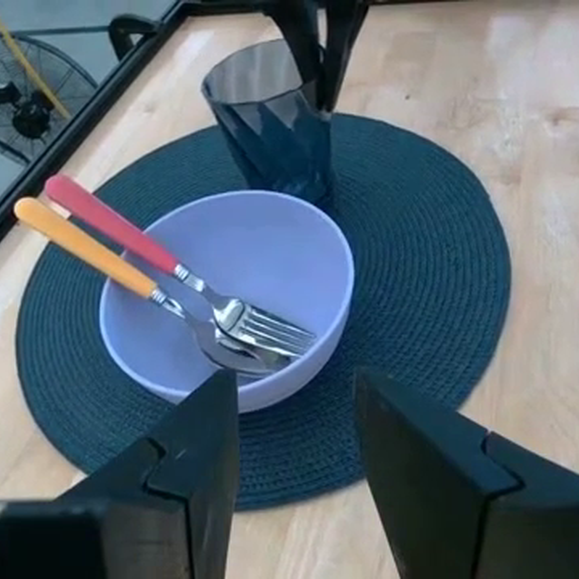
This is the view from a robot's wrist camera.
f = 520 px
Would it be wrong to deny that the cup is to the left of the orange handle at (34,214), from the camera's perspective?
no
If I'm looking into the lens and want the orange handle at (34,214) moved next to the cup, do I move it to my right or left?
left
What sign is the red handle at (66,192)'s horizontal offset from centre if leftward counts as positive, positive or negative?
positive
